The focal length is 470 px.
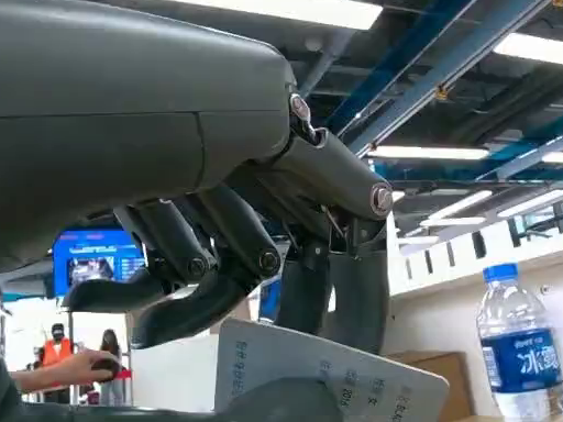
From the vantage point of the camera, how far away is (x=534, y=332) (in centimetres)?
37.5

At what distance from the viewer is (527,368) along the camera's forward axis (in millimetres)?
367

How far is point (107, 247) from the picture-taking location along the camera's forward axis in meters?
5.93

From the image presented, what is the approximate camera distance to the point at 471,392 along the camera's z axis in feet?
2.70

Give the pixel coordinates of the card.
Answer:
(361, 399)

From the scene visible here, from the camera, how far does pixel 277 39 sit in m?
3.45

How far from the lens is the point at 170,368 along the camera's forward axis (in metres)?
1.34

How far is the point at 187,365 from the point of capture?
4.439ft

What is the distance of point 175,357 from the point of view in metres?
1.35
